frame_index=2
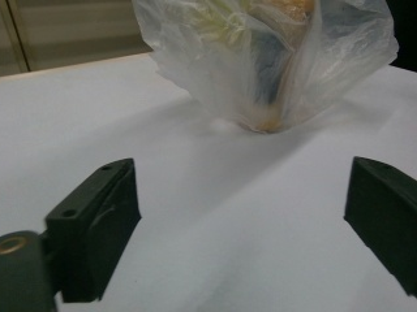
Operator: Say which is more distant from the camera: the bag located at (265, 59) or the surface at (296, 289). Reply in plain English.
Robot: The bag located at (265, 59) is further away.
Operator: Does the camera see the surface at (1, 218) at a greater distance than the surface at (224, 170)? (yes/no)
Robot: no
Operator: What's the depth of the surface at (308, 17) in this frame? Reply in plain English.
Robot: Somewhere near 9.6 inches.
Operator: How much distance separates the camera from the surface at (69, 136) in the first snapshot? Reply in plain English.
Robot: 10.7 inches or so.
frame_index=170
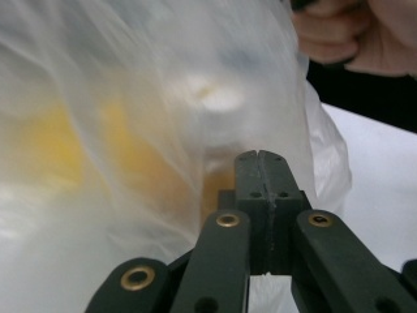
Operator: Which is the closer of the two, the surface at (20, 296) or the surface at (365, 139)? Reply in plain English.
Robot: The surface at (20, 296) is nearer.
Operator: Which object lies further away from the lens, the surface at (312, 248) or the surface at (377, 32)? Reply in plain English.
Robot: Farther: the surface at (377, 32)
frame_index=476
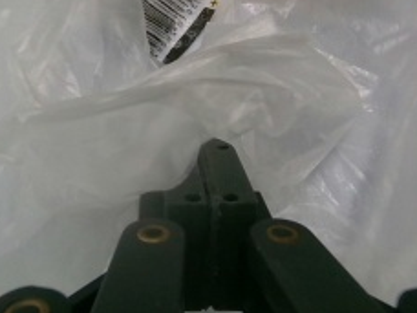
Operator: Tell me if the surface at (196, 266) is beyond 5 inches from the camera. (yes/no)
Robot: no
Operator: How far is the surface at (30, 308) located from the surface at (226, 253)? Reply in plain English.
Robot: I'd say 1.5 inches.
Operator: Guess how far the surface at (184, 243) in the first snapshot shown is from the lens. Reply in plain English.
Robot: I'd estimate 7.2 inches.
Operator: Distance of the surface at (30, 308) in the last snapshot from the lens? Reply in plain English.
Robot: Around 2.2 inches.
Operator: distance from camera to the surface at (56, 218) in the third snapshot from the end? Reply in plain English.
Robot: 2.6 inches.
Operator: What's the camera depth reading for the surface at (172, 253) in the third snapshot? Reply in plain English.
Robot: 2.6 inches from the camera.
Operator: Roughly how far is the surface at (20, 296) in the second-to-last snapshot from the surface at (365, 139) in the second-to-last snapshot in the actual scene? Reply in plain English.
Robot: 16.4 inches or so.
